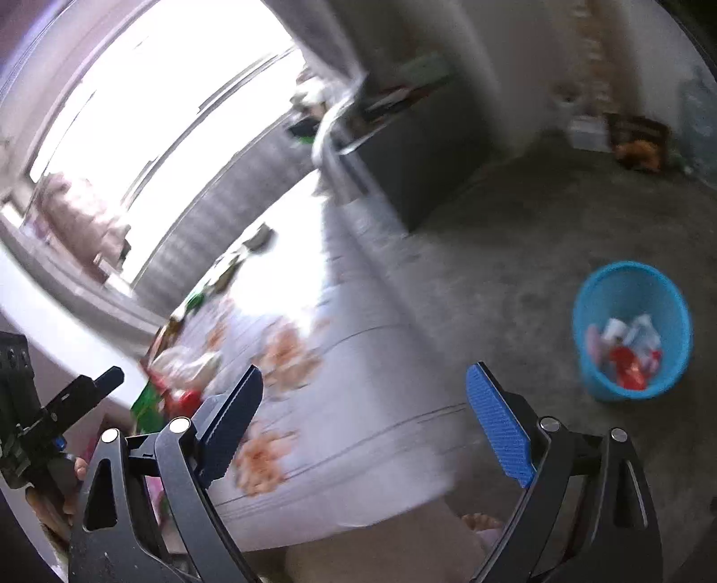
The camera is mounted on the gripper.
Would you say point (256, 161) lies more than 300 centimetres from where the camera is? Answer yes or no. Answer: no
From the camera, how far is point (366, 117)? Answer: 87.9 centimetres
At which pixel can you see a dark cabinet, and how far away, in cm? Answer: (421, 152), 91.5 centimetres
